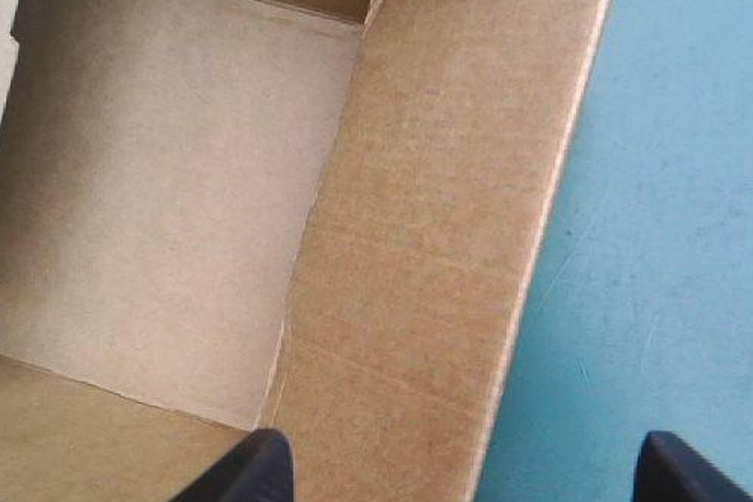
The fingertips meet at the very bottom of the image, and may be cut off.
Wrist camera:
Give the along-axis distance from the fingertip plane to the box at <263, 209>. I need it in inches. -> roughly 8.0 in
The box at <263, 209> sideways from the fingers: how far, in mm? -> left 82 mm
